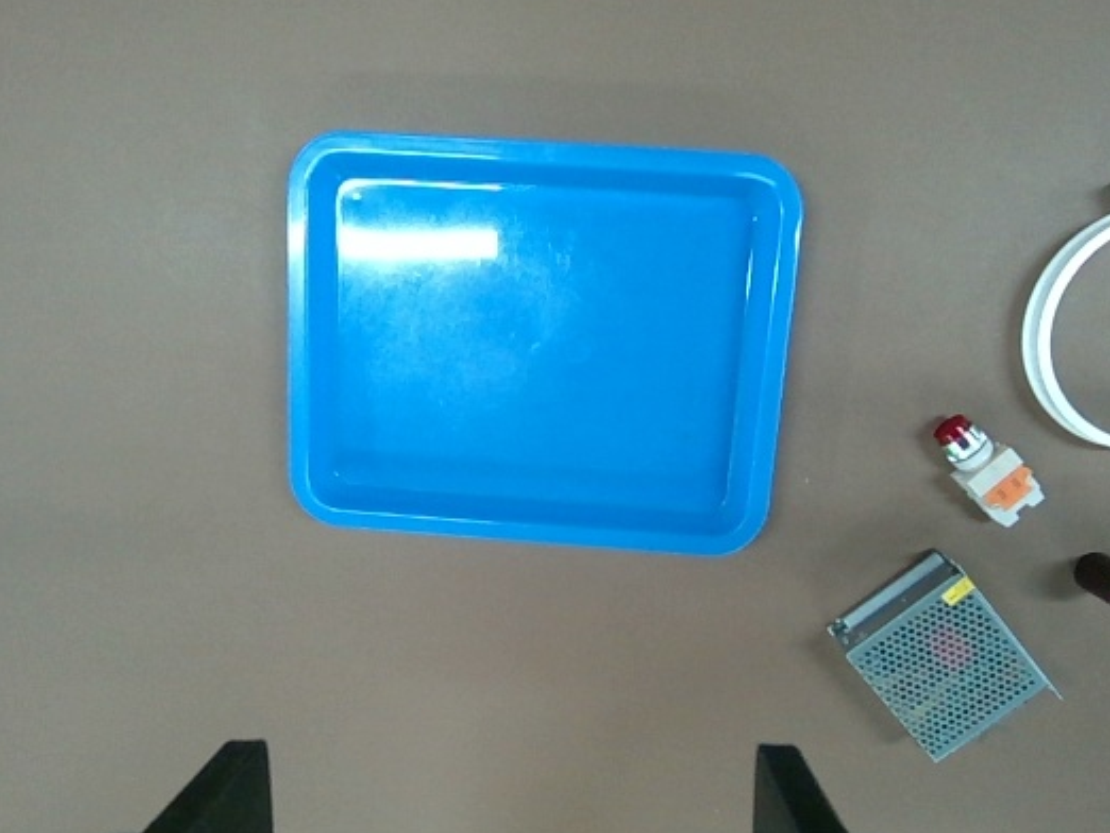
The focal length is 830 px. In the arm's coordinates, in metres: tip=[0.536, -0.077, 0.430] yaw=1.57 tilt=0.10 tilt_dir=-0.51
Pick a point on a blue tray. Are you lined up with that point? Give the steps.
Blue tray: pixel (539, 151)
Spot straight below the gripper: (579, 460)
Error right in the picture ≈ -0.021 m
Error up in the picture ≈ 0.203 m
Picture right, in the arm's axes = (cos(yaw), sin(yaw)) = (cos(1.57), sin(1.57)) = (0.001, 1.000)
Picture up, in the arm's axes = (-sin(yaw), cos(yaw)) = (-1.000, 0.001)
Move = error right · picture right + error up · picture up = -0.021 · (0.001, 1.000) + 0.203 · (-1.000, 0.001) = (-0.203, -0.021) m
Target = tip + move = (0.536, -0.077) + (-0.203, -0.021) = (0.333, -0.098) m
Length of the move = √((-0.203)² + (-0.021)²) = 0.204 m
Lined up (within 0.02 m)? 0.204 ≥ 0.02, so no
